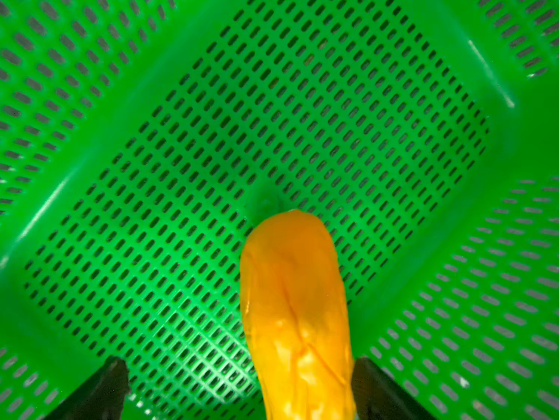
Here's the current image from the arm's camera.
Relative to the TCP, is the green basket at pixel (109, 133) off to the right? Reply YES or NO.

NO

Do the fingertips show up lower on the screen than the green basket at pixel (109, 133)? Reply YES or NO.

YES

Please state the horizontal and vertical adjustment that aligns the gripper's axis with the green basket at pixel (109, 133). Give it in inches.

left by 3.1 inches, up by 2.7 inches

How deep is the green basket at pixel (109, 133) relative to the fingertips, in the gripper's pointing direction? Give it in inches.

approx. 3.5 inches

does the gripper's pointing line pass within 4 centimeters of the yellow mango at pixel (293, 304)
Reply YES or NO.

YES

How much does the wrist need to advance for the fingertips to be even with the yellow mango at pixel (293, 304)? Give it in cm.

approx. 2.1 centimeters

